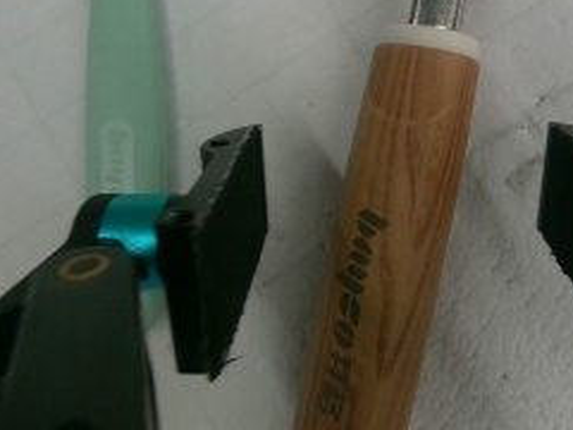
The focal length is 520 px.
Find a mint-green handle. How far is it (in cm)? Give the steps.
Location: (127, 89)
Edge pixels: (91, 26), (161, 26)
Apparent size = 161 - 91 = 70 px
Physical size ≈ 1.5 cm
Distance from the camera = focal length * physical size / apparent size = 520 * 1.5 / 70 = 11.1 cm
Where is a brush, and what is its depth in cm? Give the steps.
Location: (404, 163)
Edge pixels: (356, 134), (461, 156)
Apparent size = sqrt((461 - 356)^2 + (156 - 134)^2) = 107 px
Physical size ≈ 1.9 cm
Distance from the camera = focal length * physical size / apparent size = 520 * 1.9 / 107 = 9.2 cm
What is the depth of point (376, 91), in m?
0.095
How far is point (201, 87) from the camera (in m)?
0.116
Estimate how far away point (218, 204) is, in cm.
7.1
